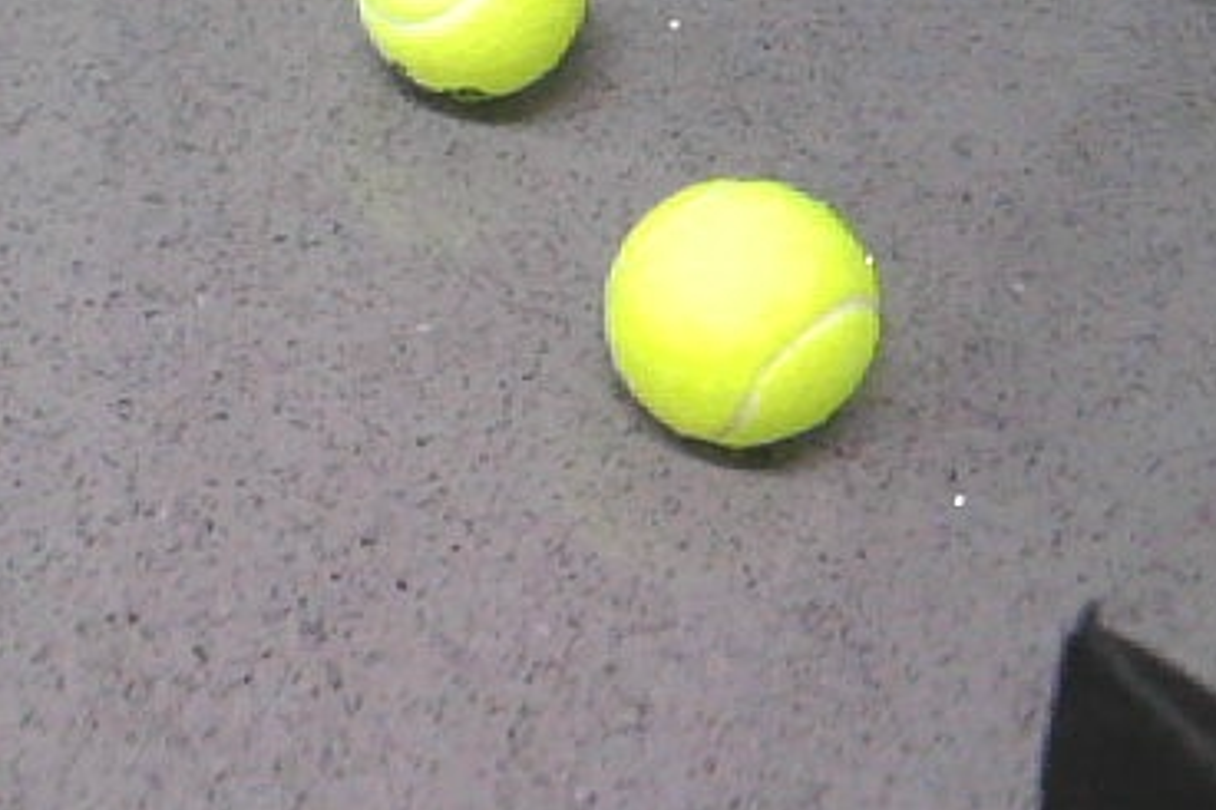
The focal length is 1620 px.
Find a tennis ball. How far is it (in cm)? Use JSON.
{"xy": [741, 292], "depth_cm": 38.3}
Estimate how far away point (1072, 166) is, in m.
0.520
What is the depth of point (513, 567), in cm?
38.9
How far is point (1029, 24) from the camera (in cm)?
56.8
